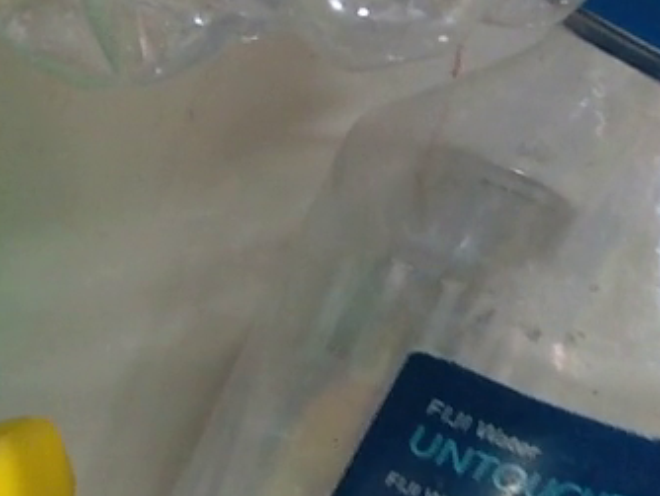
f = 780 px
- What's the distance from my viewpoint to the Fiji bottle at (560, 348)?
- 0.071 metres
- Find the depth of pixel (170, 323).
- 0.134 metres
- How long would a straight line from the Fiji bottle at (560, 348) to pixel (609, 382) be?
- 0.006 metres
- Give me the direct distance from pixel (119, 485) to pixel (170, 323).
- 0.035 metres
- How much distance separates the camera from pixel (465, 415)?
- 0.072 metres
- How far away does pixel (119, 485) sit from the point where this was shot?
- 0.149 metres
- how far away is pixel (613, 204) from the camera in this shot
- 0.072 metres
